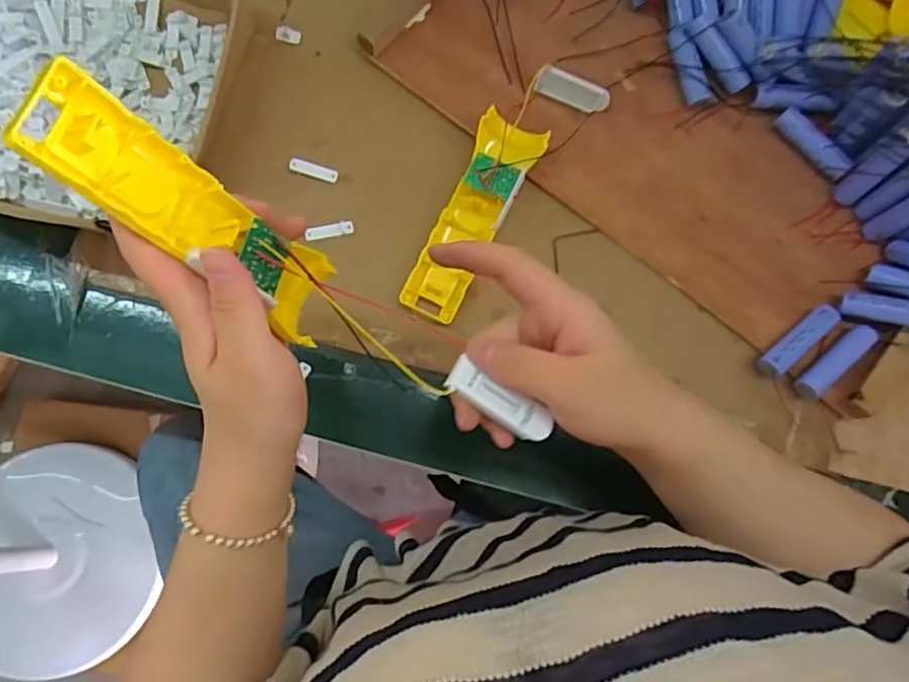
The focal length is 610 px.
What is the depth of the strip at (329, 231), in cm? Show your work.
Opposite edges: (304, 236), (354, 226)
True span ≈ 3.9 cm
Apparent span = √((354 - 304)² + (236 - 226)²) = 51 px
Distance = focal length · true span / apparent span = 610 · 3.9 / 51 = 46.6 cm
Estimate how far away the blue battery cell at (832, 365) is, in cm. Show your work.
Opposite edges: (801, 395), (872, 327)
True span ≈ 7.1 cm
Apparent span = √((872 - 801)² + (395 - 327)²) = 98 px
Distance = focal length · true span / apparent span = 610 · 7.1 / 98 = 44.2 cm
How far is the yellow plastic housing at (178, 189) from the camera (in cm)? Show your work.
Opposite edges: (4, 128), (316, 345)
True span ≈ 18.0 cm
Apparent span = √((316 - 4)² + (345 - 128)²) = 380 px
Distance = focal length · true span / apparent span = 610 · 18.0 / 380 = 28.9 cm
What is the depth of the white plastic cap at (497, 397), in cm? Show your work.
Opposite edges: (451, 369), (550, 436)
True span ≈ 6.0 cm
Apparent span = √((550 - 451)² + (436 - 369)²) = 120 px
Distance = focal length · true span / apparent span = 610 · 6.0 / 120 = 30.5 cm
